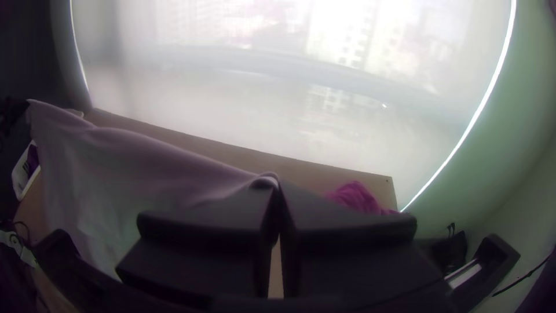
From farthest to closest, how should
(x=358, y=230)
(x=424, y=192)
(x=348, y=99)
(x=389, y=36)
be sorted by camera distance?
(x=424, y=192) → (x=348, y=99) → (x=389, y=36) → (x=358, y=230)

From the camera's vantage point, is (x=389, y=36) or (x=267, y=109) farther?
(x=267, y=109)

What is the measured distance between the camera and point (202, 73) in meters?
0.619

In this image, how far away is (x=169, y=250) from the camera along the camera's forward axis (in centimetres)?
3.5

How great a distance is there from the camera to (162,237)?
36 mm

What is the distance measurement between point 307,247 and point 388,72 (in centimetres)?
56.6

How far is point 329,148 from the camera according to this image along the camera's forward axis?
70.3cm

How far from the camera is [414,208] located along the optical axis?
0.797 metres

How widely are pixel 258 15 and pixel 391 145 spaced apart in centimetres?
60.5

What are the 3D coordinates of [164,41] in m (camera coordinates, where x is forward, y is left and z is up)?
(0.555, 0.397, 0.317)

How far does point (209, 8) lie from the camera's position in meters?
0.461

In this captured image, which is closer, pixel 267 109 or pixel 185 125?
pixel 267 109

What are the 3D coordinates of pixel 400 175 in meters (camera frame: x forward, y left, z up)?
(0.705, -0.508, -0.177)

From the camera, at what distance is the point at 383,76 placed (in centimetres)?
49.0

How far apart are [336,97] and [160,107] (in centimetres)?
71.2

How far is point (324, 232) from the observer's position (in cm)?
3.7

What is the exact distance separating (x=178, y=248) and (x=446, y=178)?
988 mm
